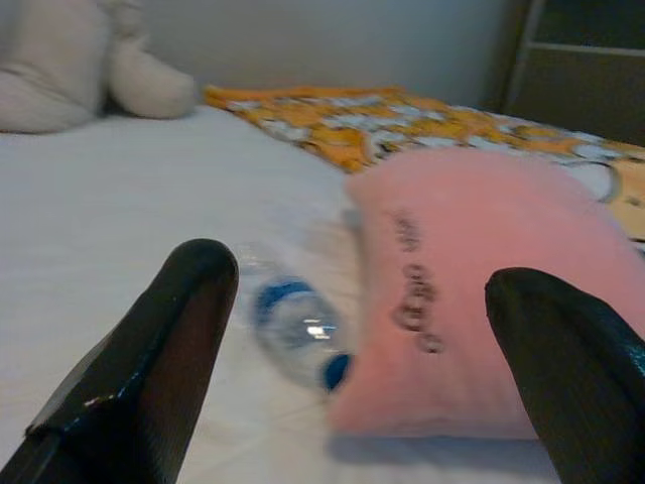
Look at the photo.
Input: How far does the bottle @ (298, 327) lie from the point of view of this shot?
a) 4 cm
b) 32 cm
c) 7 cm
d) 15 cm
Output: b)
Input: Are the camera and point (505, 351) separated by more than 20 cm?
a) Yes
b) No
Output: b)
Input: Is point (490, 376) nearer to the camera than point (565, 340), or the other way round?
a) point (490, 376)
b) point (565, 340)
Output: b)
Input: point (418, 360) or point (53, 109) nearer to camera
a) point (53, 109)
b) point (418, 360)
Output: b)
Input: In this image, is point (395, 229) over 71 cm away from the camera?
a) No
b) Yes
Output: a)
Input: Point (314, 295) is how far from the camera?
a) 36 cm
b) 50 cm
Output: a)
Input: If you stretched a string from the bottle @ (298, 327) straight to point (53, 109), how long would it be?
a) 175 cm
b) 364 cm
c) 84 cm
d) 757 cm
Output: c)
